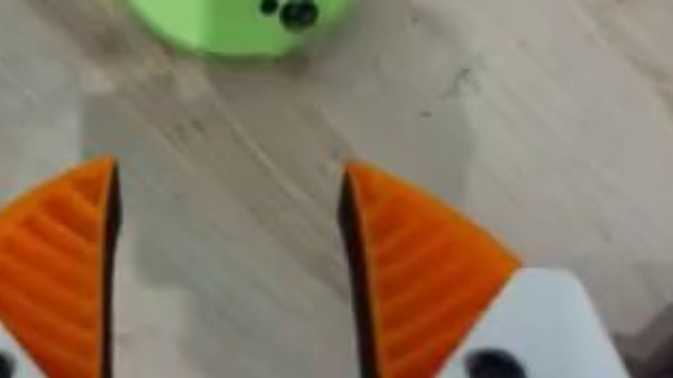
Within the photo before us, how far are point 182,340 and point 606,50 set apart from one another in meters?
0.191

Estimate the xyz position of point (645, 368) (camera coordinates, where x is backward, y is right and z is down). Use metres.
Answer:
(-0.349, 0.125, 0.074)

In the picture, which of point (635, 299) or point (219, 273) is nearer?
point (219, 273)

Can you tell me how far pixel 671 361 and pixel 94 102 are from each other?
0.249 meters

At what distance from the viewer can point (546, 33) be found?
0.951 feet

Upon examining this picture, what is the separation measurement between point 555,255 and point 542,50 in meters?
0.082

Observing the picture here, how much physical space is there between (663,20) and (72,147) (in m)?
0.214

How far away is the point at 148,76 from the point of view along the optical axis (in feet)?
0.894

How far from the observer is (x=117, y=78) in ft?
0.889

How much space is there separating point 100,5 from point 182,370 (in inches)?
5.88

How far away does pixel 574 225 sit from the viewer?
32.0 cm

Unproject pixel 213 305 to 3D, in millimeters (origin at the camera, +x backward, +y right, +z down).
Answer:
(-309, -49, 46)

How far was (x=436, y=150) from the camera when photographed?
0.981ft

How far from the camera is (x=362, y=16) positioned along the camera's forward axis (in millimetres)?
277

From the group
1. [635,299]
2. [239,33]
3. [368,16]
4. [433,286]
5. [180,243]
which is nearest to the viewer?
[433,286]

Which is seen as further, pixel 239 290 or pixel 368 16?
pixel 239 290

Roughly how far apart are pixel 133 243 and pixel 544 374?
0.190m

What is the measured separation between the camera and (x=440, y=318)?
0.524 ft

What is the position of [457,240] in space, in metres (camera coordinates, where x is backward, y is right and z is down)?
(-0.176, 0.025, 0.011)

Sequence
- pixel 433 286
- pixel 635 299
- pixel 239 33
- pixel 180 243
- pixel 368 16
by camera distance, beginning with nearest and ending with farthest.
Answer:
pixel 433 286, pixel 239 33, pixel 368 16, pixel 180 243, pixel 635 299

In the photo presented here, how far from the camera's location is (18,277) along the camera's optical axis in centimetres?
15.9

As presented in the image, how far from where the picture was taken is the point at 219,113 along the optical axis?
0.281 meters

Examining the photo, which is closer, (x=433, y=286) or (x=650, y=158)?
(x=433, y=286)
